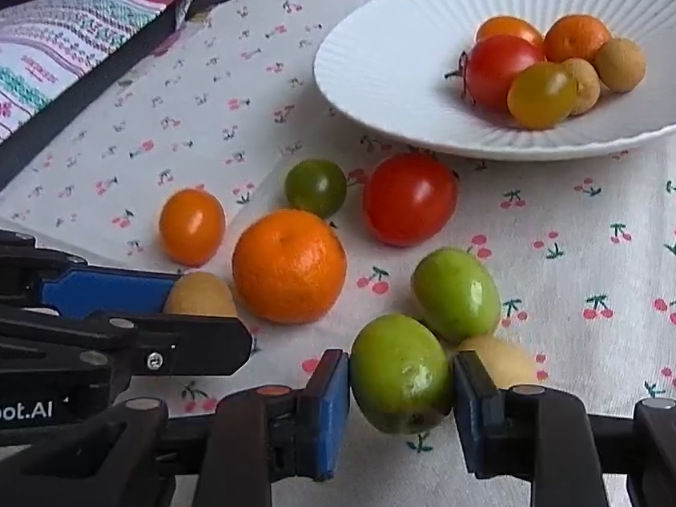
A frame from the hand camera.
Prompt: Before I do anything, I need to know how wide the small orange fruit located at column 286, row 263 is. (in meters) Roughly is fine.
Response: The small orange fruit located at column 286, row 263 is roughly 0.04 m across.

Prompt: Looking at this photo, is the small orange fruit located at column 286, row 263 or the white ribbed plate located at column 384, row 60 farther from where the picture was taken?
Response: Between the small orange fruit located at column 286, row 263 and the white ribbed plate located at column 384, row 60, the object deeper in the scene is the white ribbed plate.

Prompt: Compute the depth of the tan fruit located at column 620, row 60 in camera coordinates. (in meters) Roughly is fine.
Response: The estimated depth of the tan fruit located at column 620, row 60 from the camera is 0.25 m.

